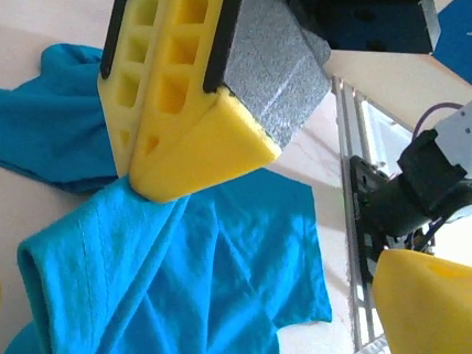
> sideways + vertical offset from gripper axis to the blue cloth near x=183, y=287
Right: 0.1 centimeters / down: 18.2 centimeters.
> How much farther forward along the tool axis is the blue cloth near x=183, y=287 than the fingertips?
Roughly 16.3 centimeters.
